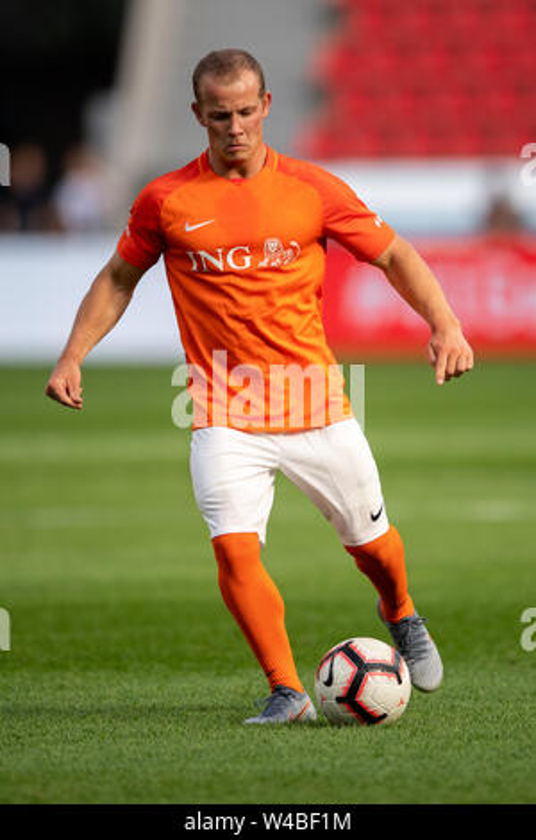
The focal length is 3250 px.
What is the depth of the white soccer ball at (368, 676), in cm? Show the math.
Edges: (314, 681), (410, 681)
Real size: about 32.2 cm
Size in pixels = 410 - 314 = 96 px
Distance = focal length * real size / size in pixels = 3250 * 32.2 / 96 = 1090.1 cm
